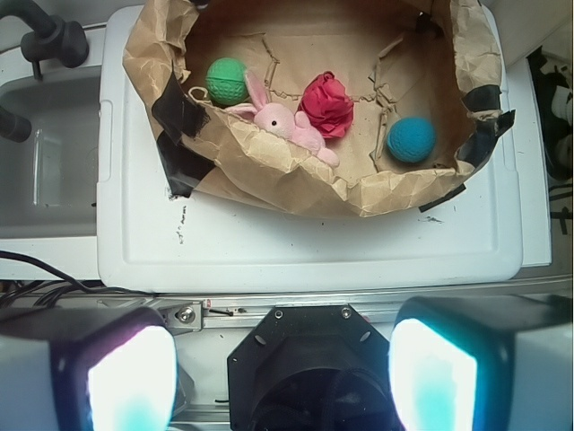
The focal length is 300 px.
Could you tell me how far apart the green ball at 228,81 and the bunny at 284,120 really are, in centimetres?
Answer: ~6.5 cm
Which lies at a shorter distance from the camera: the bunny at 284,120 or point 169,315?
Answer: the bunny at 284,120
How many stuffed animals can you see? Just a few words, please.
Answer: One stuffed animal
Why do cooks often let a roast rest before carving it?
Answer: Resting lets the meat hold on to more of its juices when it is sliced.
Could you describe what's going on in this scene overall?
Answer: An open brown paper bag with black tape on it sits on a white surface, holding a plush toy, two textured balls, a crumpled red item and some twisted paper cord. A grey sink with a dark faucet is off to the left. Parts of the gripper, with two brightly glowing fingers, show along the bottom.
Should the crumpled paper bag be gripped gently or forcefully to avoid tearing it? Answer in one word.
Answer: Gently
